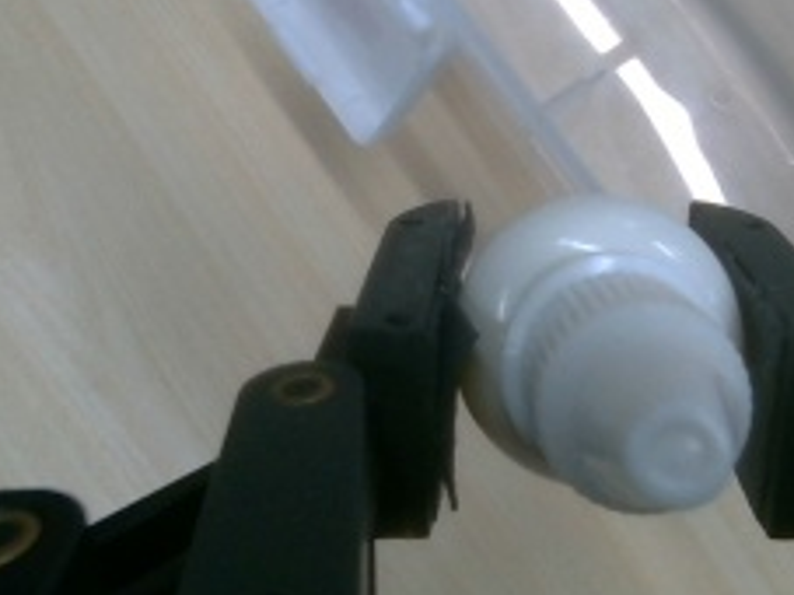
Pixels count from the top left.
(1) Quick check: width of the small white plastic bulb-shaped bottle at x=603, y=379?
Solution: Approximately 2.8 centimeters
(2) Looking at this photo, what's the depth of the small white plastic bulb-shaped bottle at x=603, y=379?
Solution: Approximately 6.8 centimeters
